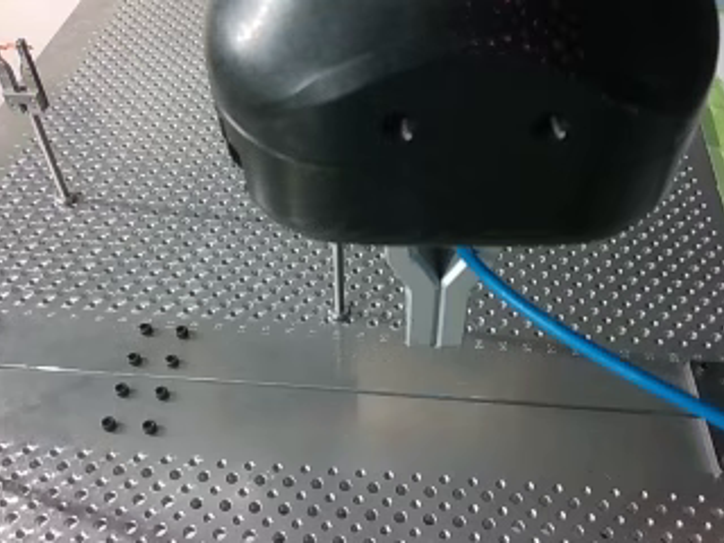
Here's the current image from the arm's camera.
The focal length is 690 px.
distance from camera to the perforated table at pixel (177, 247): 64.6cm
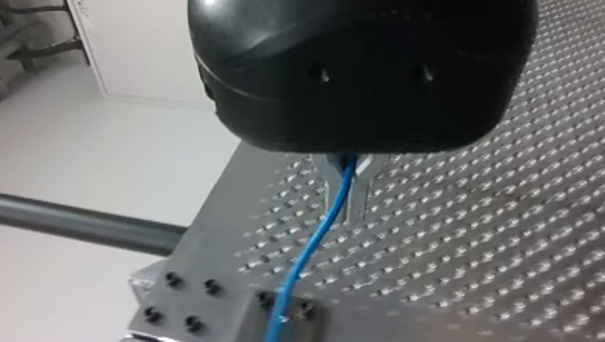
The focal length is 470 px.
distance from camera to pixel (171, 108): 180.4cm
